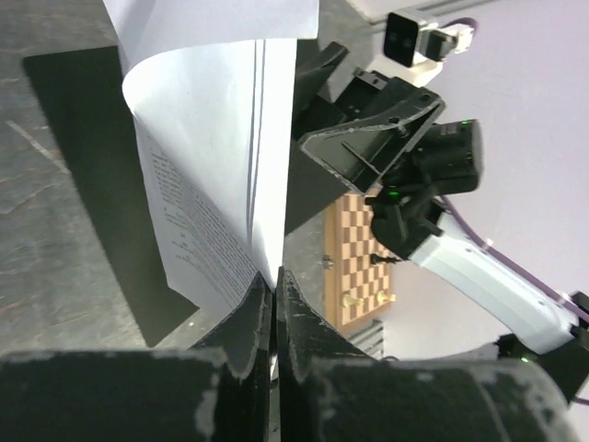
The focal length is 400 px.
What is the depth value of the point at (483,299)? Answer in a sentence.
Answer:
The z-distance from the camera to the point at (483,299) is 45.3 centimetres.
Estimate the camera's range to the point at (87,59). Answer in a sentence.
Answer:
The camera depth at the point at (87,59) is 36.9 centimetres.
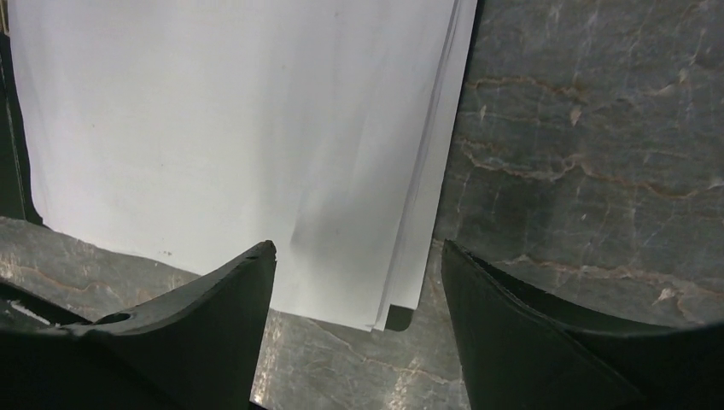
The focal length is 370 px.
What is the depth value of the point at (154,271)? Answer in a sentence.
Answer:
The z-distance from the camera to the point at (154,271) is 20.9 centimetres.
Estimate the camera's range to the point at (699,160). Answer in a sentence.
Answer:
The camera depth at the point at (699,160) is 12.8 centimetres.
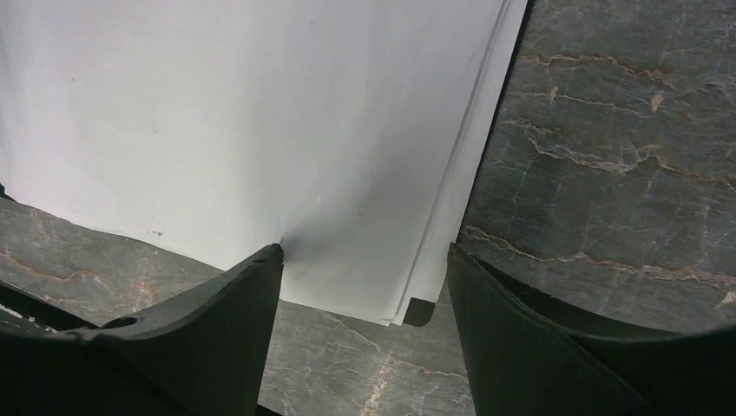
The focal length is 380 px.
What is the depth value of the point at (660,81)? Answer in a sentence.
Answer:
The z-distance from the camera to the point at (660,81) is 12.1 centimetres.
Estimate the camera's range to the point at (463,133). Answer in a sentence.
Answer:
The camera depth at the point at (463,133) is 13.9 centimetres.
